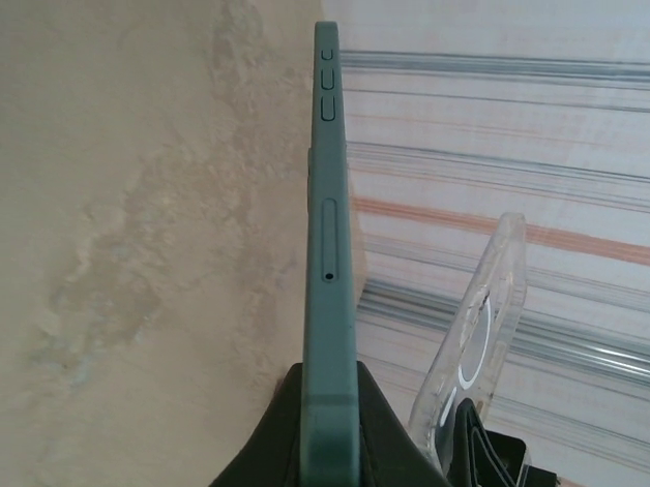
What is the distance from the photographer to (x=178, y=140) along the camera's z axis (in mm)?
266

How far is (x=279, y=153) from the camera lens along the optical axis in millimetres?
401

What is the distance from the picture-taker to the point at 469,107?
0.459m

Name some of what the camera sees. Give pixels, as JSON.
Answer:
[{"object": "phone case", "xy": [475, 328]}]

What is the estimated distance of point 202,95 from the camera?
0.279 metres

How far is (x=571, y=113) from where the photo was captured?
42.1 centimetres

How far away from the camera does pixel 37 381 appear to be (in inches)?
8.14

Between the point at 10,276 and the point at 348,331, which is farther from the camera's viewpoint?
the point at 10,276

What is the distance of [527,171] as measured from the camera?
0.505 metres

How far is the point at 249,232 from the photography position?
37.8cm

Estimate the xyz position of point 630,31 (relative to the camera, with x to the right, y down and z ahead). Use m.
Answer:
(0.262, -0.182, 0.345)

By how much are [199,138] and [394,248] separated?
53.1 centimetres

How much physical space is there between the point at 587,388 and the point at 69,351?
0.852m

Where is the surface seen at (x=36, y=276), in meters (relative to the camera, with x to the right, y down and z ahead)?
(-0.142, 0.016, 0.195)

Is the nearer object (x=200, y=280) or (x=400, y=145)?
(x=200, y=280)

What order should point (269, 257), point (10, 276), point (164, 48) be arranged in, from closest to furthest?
point (10, 276) → point (164, 48) → point (269, 257)

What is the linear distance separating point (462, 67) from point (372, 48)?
99mm

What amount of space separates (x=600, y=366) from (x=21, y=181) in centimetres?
91.8
